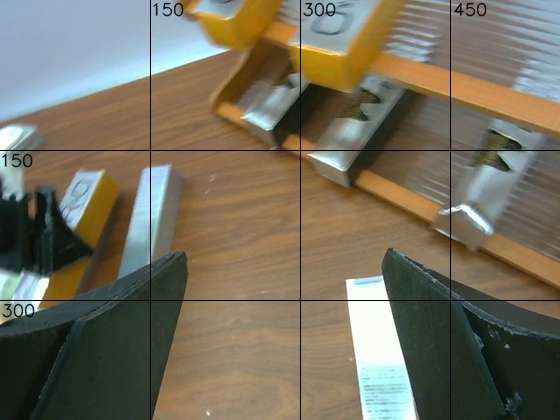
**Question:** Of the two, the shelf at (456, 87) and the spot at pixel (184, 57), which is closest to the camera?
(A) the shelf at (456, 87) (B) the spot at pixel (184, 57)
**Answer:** A

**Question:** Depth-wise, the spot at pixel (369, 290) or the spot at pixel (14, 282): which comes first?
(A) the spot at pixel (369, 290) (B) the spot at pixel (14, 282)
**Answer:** A

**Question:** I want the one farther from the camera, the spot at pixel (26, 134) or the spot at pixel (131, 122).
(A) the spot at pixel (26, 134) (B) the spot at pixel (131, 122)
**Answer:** B

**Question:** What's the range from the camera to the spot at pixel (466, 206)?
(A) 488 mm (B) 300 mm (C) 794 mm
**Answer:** B

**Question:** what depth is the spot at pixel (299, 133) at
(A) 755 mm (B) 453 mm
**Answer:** B

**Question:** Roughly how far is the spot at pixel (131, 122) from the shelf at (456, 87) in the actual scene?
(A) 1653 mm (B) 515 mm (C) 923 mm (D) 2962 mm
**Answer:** B

